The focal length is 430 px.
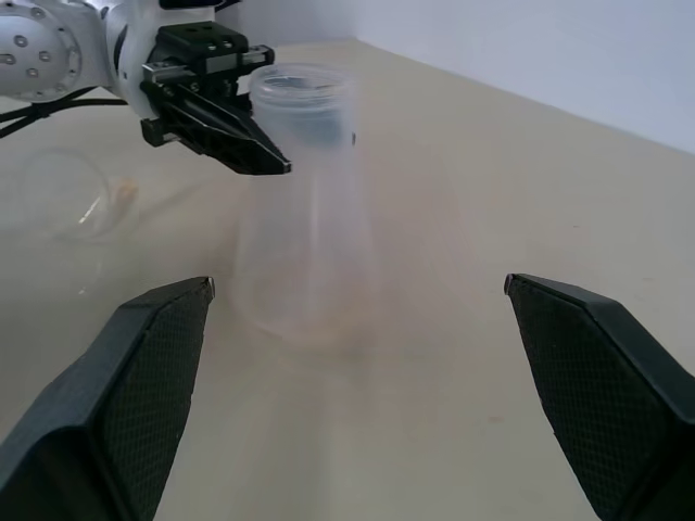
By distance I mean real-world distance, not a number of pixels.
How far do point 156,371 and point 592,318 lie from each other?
72 mm

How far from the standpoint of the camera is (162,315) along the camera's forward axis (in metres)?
0.073

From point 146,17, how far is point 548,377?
25.1 centimetres

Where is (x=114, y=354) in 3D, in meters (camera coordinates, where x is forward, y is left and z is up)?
(0.063, 0.033, -0.014)

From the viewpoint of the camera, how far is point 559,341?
0.078 metres

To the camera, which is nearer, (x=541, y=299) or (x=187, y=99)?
(x=541, y=299)

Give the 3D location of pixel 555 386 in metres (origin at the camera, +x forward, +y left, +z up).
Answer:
(0.080, -0.040, -0.024)

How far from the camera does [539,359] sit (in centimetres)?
8.7

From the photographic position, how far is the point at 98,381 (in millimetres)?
58

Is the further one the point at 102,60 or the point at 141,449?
the point at 102,60

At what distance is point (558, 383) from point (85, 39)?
0.289 meters

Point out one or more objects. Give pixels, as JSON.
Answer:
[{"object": "funnel", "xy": [62, 192]}]

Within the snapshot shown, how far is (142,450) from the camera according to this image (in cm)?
6.5

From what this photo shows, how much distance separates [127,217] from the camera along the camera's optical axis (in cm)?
32.5

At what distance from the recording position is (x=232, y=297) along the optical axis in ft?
0.855

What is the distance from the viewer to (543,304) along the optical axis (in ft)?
0.278

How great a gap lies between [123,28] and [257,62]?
0.236 ft

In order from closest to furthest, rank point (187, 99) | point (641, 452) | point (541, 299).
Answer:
1. point (641, 452)
2. point (541, 299)
3. point (187, 99)
